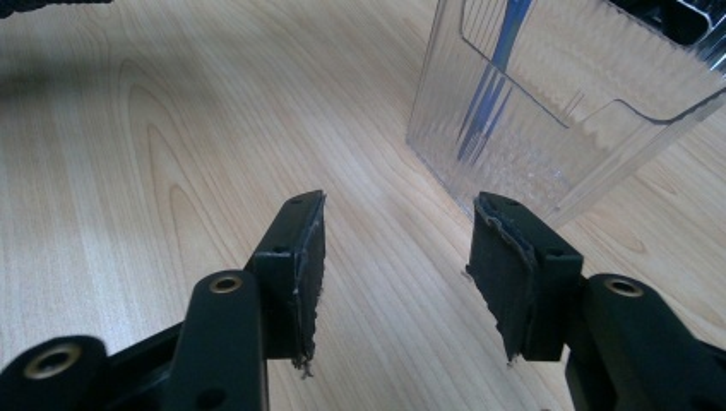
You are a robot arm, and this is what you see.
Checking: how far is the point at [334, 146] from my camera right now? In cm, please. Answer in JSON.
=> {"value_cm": 23.3}
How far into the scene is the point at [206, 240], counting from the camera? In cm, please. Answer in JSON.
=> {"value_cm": 18.7}
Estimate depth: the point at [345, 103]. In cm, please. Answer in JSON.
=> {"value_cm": 25.6}
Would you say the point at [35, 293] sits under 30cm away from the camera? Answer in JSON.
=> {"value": true}
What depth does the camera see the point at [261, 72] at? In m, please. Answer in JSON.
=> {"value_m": 0.263}
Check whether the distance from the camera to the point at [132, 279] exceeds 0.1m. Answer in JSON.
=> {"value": true}
